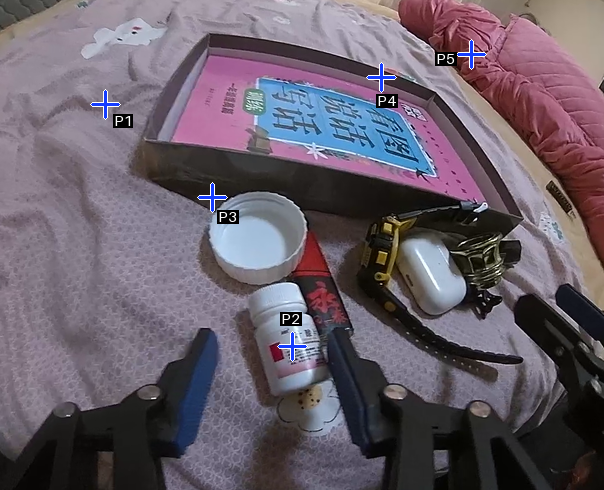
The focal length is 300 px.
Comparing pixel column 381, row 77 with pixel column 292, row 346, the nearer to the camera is pixel column 292, row 346.
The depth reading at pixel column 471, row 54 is 65.4 cm.
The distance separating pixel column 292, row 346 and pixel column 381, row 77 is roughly 34.4 cm.
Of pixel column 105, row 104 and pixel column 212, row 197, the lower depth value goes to pixel column 212, row 197.
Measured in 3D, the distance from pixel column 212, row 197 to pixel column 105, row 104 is 15.2 cm.
